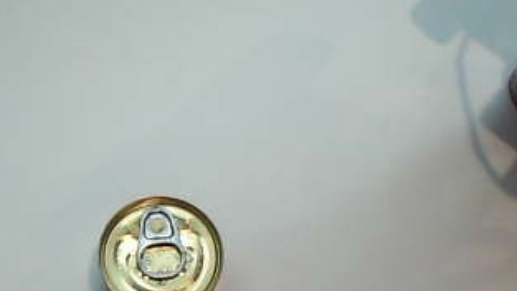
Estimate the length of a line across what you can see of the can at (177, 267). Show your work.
Physical span ≈ 4.7 cm
Edges: (99, 267), (222, 267)
Apparent span = 222 - 99 = 123 px
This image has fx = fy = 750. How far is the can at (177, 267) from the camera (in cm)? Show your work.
Distance from the camera = focal length × physical span / apparent span = 750 × 4.7 / 123 = 28.7 cm
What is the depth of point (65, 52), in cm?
41.5
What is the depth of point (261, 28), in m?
0.431
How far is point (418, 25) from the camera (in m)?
0.440
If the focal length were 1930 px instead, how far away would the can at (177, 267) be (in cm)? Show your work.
Distance from the camera = focal length × physical span / apparent span = 1930 × 4.7 / 123 = 73.7 cm
